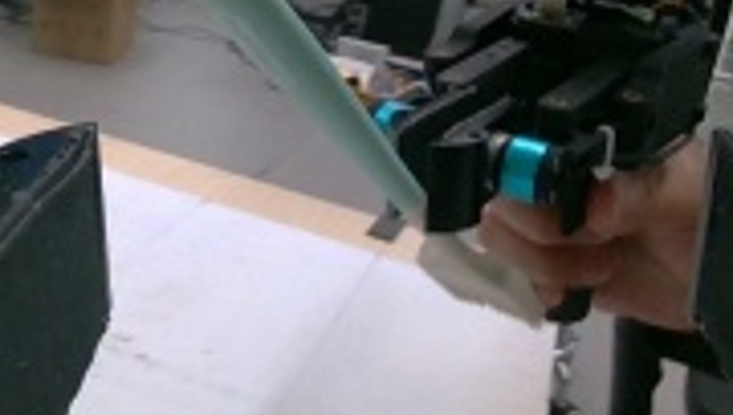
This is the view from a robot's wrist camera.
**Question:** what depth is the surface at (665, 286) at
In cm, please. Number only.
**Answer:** 31

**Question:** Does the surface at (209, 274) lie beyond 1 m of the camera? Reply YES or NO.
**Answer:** NO.

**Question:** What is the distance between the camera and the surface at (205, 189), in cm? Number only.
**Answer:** 66

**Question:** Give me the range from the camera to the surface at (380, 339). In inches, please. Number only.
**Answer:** 20

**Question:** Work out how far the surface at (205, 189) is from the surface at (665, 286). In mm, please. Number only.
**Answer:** 419

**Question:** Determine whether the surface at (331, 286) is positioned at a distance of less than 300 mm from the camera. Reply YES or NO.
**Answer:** NO.

